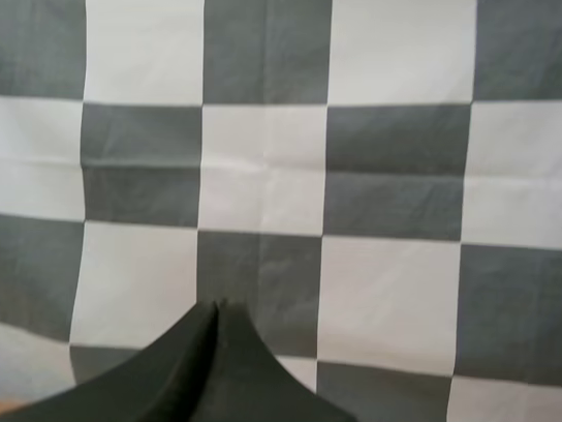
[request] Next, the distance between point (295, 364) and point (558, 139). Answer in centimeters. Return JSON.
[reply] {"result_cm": 39.8}
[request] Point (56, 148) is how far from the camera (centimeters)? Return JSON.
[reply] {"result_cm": 51.0}
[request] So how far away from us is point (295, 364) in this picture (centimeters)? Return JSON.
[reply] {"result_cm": 50.6}
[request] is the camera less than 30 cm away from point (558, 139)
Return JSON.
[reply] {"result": false}
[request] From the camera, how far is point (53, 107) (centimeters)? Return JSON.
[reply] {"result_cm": 50.5}
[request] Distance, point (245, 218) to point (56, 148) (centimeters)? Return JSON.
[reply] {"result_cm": 26.6}
